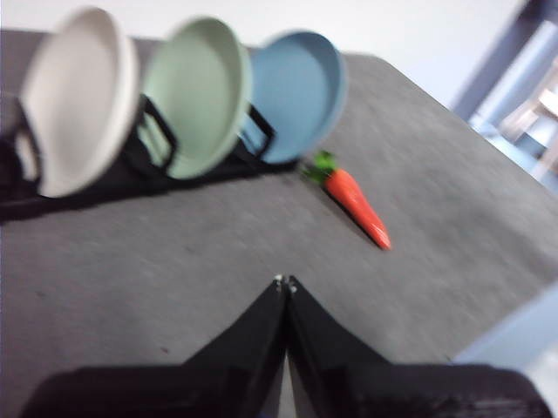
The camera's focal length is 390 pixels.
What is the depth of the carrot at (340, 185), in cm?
59.9
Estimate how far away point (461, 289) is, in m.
0.549
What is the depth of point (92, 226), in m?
0.425
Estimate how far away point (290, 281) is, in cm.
12.8
